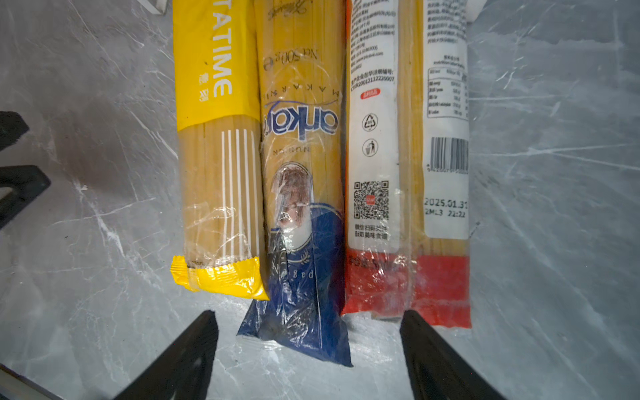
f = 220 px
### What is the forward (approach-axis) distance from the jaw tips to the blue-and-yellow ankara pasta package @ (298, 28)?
About 137 mm.

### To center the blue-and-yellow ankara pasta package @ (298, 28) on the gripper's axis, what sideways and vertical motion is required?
12 mm left; 117 mm up.

